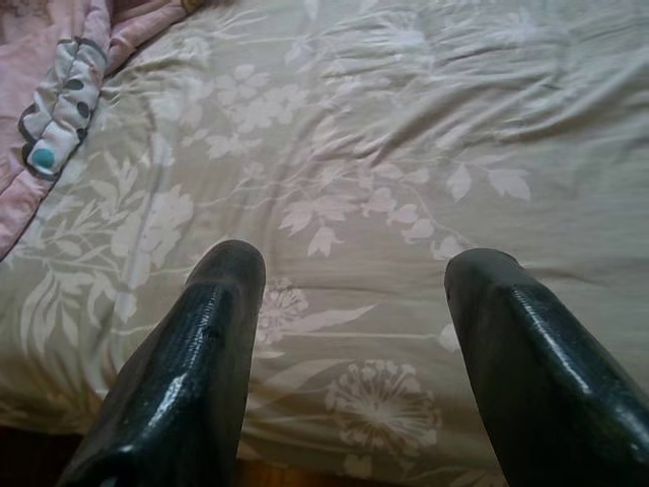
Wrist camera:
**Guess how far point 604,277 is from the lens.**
around 29.7 centimetres

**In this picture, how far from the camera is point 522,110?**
around 38.8 centimetres

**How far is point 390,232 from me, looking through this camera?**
around 36.2 centimetres

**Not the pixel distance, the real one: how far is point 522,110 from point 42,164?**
around 55.8 centimetres

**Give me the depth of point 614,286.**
around 29.2 centimetres

